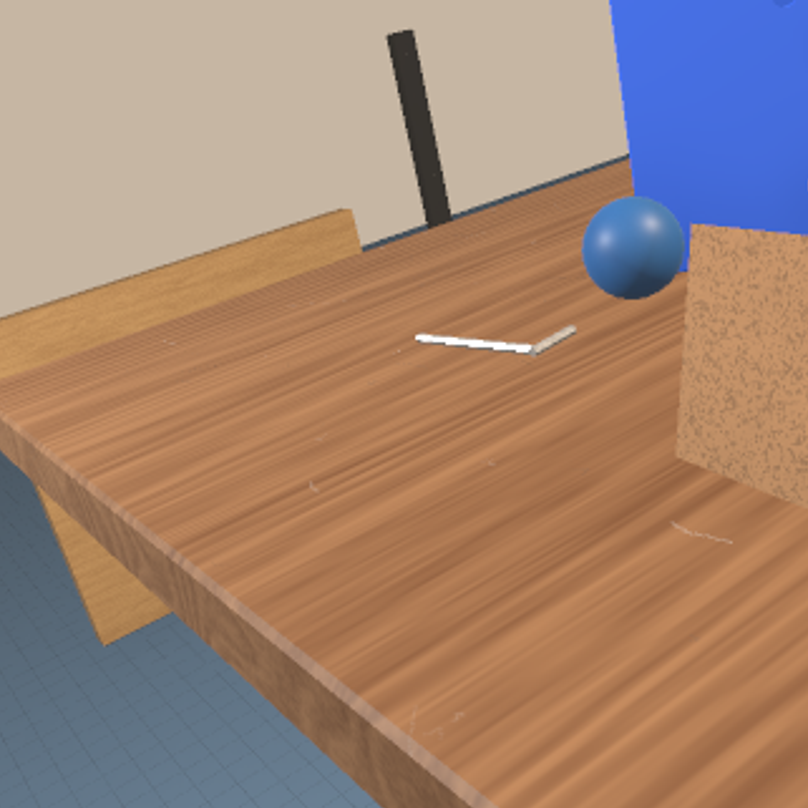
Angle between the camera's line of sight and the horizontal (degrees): 20
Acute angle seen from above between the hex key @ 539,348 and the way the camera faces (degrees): 38
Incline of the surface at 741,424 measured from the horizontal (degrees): 77
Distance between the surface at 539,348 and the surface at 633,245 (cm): 6
